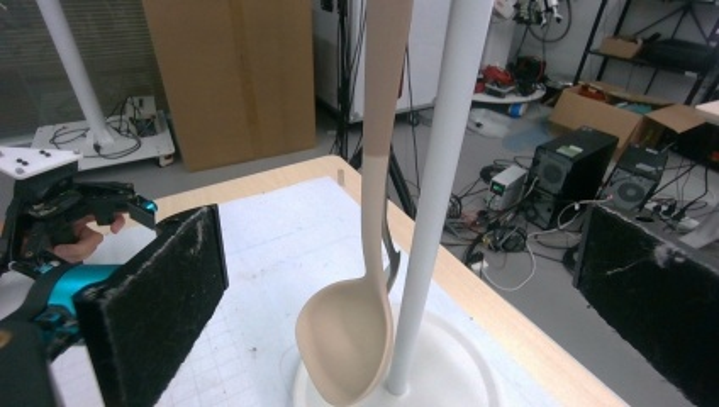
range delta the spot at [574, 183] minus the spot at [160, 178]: -0.34 m.
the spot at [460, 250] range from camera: 1.54 m.
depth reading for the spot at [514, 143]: 2.34 m.
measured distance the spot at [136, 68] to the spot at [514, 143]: 2.39 m.
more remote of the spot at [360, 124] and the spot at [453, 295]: The spot at [360, 124].
